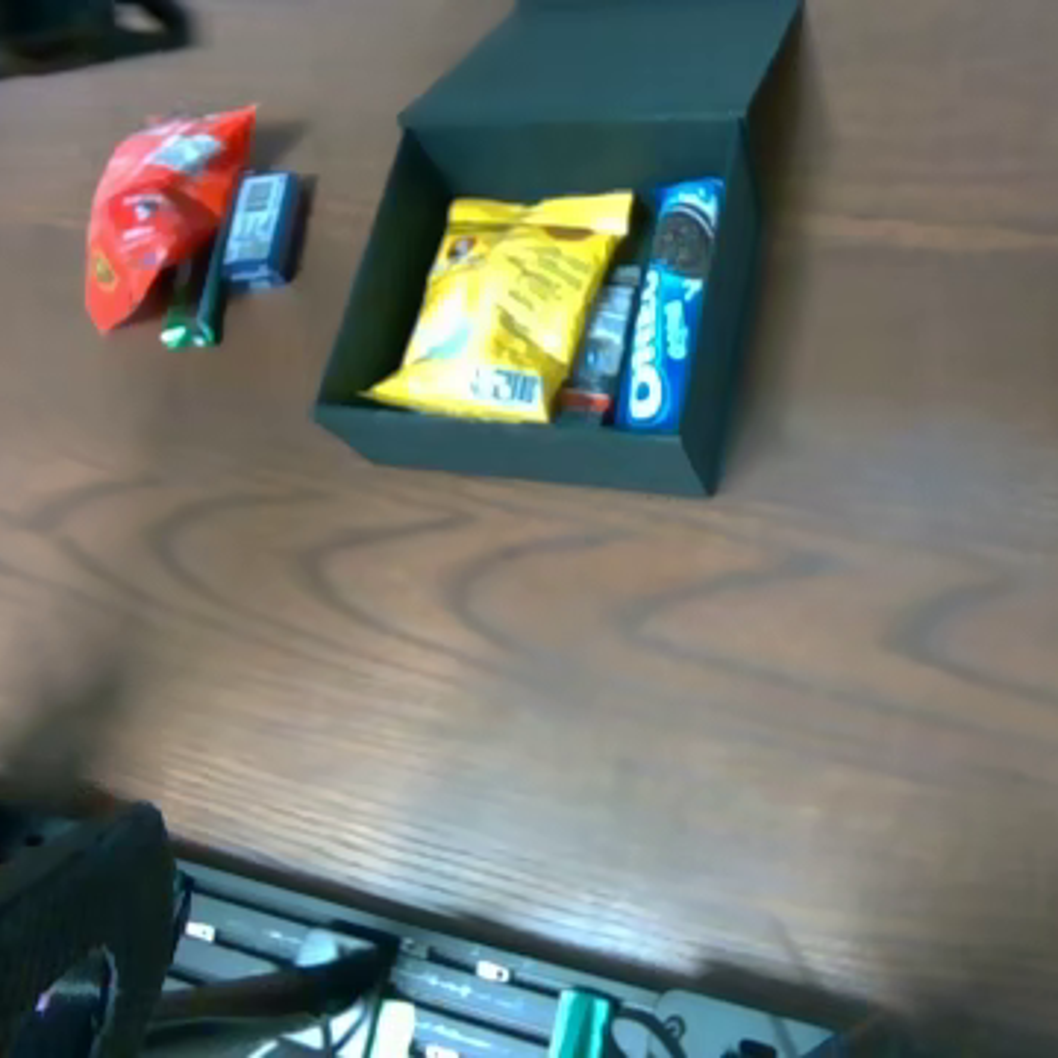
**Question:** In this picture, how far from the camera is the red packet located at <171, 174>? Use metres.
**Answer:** 0.613 metres.

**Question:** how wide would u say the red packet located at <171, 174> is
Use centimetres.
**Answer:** 7.6 centimetres.

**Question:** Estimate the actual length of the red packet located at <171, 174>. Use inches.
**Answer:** 6.1 inches.

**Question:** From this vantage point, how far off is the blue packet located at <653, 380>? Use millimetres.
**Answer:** 477 millimetres.

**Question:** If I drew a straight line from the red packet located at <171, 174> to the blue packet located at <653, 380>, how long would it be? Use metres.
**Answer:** 0.369 metres.

